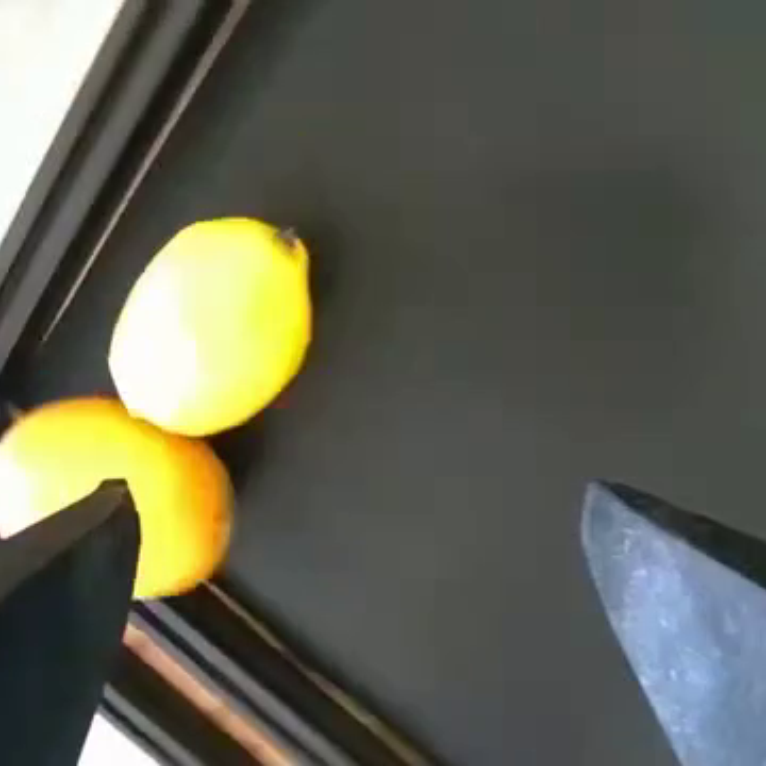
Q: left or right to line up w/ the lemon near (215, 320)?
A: Left.
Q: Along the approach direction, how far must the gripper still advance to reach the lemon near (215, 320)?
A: ~6.3 centimetres.
